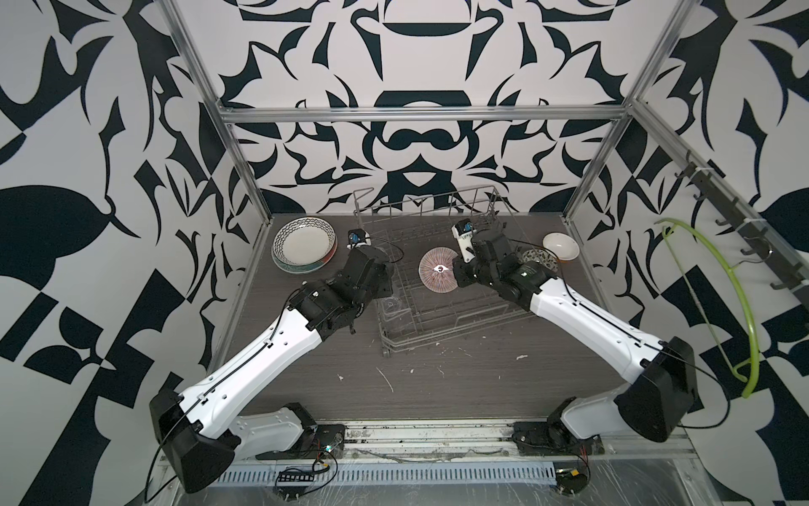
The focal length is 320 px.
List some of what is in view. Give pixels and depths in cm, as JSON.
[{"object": "clear faceted plastic cup", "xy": [391, 318], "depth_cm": 73.4}, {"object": "white orange small bowl", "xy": [562, 246], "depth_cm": 110.4}, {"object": "green plastic hanger", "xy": [665, 230], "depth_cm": 80.1}]
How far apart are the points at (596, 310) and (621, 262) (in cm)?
61.5
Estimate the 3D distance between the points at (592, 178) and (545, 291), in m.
0.78
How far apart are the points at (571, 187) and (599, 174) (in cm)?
9.8
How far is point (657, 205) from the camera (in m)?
0.85
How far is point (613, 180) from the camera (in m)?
1.03
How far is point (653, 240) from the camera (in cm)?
86.0
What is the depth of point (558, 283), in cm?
54.9
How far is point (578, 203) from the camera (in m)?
1.20
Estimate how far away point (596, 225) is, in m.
1.12
